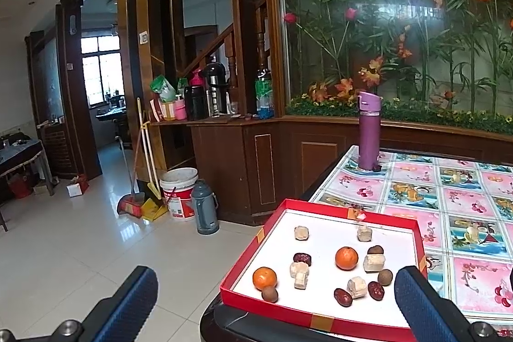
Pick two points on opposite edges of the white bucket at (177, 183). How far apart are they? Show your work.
Real span: about 39.4 cm
Edge pixels: (178, 168), (178, 220)
Span in pixels = 220 - 168 = 52 px
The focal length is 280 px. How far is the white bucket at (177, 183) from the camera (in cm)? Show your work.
Distance = focal length * real span / span in pixels = 280 * 39.4 / 52 = 212.2 cm
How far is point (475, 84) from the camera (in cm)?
122.5
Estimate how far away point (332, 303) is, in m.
0.332
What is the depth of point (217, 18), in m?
4.781
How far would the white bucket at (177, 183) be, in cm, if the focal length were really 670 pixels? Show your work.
Distance = focal length * real span / span in pixels = 670 * 39.4 / 52 = 507.7 cm
